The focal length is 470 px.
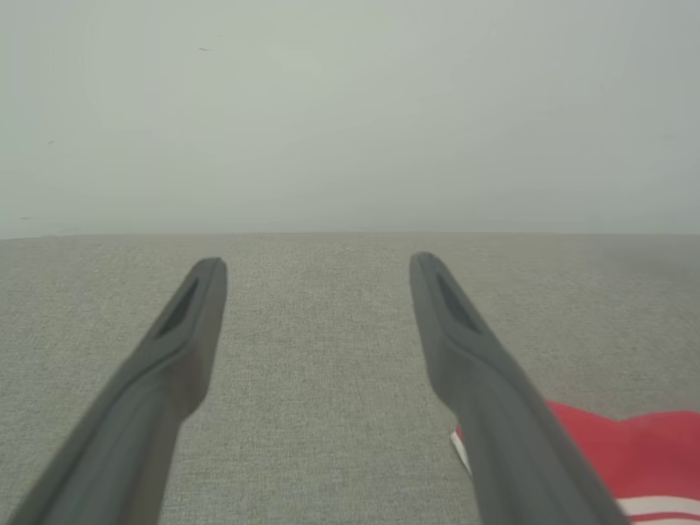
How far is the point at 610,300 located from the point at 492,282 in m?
0.099

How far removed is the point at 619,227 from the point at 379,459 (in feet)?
2.121

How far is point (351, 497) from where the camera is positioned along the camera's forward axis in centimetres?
24.6

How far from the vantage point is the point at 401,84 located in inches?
23.12

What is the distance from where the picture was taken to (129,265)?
42.6cm

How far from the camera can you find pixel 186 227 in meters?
0.669

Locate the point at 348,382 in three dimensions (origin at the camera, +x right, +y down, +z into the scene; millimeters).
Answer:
(-2, 78, 308)

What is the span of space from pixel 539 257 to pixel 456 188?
233mm

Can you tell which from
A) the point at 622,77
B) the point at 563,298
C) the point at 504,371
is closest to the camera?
the point at 504,371

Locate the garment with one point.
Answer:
[684,468]

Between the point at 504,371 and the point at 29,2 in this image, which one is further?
the point at 29,2

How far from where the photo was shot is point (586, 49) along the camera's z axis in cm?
58.6

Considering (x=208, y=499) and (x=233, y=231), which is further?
(x=233, y=231)

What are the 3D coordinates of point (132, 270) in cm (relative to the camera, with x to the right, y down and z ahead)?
(-20.0, 0.7, 41.9)

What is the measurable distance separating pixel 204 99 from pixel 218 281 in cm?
55.0

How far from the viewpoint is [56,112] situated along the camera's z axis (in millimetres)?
569

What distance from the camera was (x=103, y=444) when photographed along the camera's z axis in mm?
60

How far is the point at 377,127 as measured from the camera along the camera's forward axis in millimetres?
614
